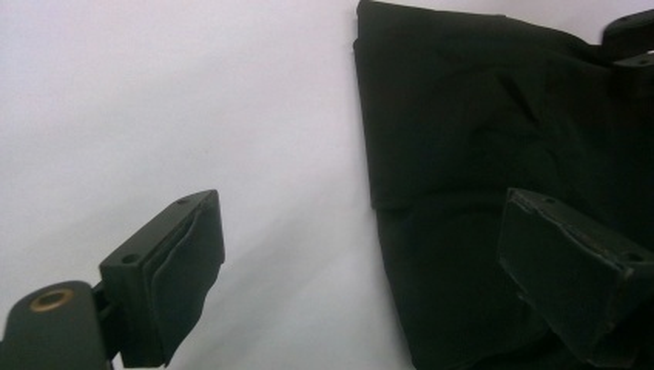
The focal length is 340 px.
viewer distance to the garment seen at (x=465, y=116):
7.3 in.
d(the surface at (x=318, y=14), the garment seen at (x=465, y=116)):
4.3 in.
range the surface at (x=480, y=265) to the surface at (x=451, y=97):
3.8 in.
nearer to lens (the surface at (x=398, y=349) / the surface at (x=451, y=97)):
The surface at (x=398, y=349).
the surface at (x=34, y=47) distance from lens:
6.2 in.
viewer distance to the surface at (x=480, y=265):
5.6 in.
